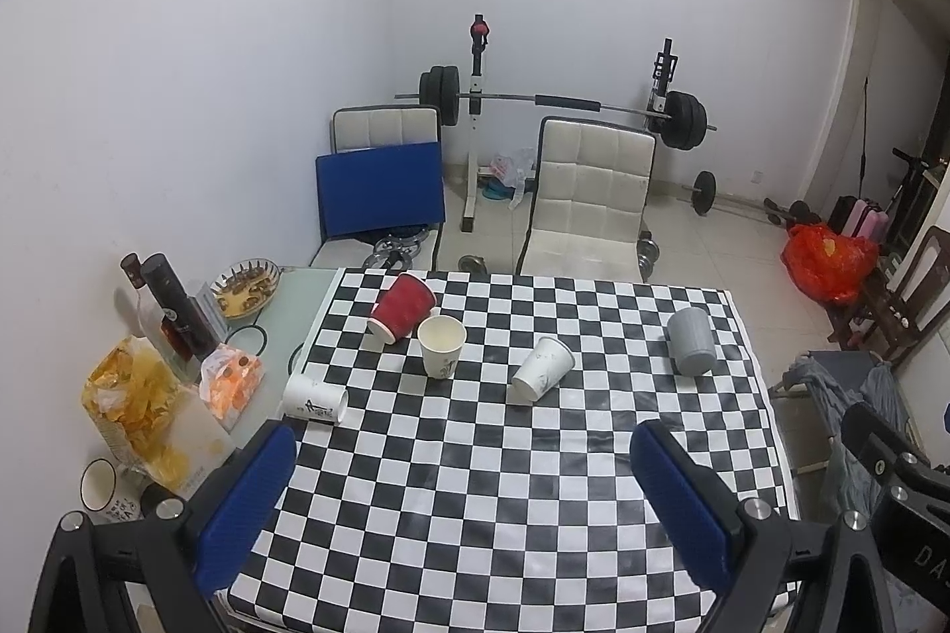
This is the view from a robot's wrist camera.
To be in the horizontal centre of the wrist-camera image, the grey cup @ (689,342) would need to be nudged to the left.
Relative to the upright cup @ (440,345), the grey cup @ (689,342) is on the right in the image.
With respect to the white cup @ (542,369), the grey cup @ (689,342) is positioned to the right in the frame.
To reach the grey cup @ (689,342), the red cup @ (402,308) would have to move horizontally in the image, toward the right.
